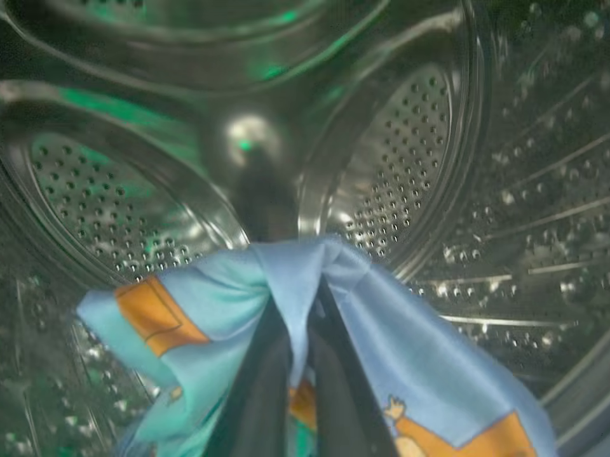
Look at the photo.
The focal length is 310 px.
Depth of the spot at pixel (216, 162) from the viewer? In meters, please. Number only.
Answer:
0.333
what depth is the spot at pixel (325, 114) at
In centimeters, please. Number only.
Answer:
33.3
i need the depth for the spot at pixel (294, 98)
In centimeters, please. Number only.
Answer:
32.4
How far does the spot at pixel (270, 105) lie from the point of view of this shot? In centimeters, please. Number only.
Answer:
32.4
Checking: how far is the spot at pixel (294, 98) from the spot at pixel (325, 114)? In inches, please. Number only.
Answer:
1.4
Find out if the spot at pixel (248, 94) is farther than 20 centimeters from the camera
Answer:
yes
